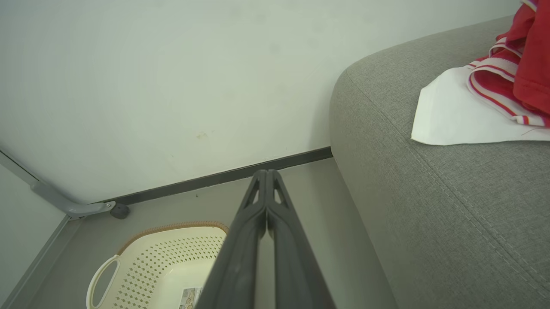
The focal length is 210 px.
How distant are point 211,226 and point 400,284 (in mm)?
372

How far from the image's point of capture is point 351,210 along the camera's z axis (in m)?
0.563

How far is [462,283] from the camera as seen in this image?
0.173 meters

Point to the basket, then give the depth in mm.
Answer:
(172, 262), 568 mm

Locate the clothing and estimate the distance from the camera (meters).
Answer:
(486, 103), 0.212 meters

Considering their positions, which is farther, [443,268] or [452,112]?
[452,112]

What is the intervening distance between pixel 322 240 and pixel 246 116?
15.58 inches

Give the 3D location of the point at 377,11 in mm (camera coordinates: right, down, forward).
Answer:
(215, -336, 433)

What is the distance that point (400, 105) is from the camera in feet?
0.928

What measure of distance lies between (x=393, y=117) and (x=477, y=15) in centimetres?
41.8

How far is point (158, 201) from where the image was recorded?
803 millimetres

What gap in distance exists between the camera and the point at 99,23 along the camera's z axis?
0.430 metres

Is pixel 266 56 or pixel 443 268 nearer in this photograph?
pixel 443 268

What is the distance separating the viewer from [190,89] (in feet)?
1.766

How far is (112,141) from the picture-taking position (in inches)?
24.91

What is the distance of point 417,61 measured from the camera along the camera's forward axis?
32.2 cm

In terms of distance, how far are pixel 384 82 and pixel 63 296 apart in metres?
1.028

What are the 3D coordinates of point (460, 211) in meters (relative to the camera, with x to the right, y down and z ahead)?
(0.165, 0.037, 0.183)

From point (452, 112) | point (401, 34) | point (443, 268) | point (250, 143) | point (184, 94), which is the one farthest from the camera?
point (250, 143)
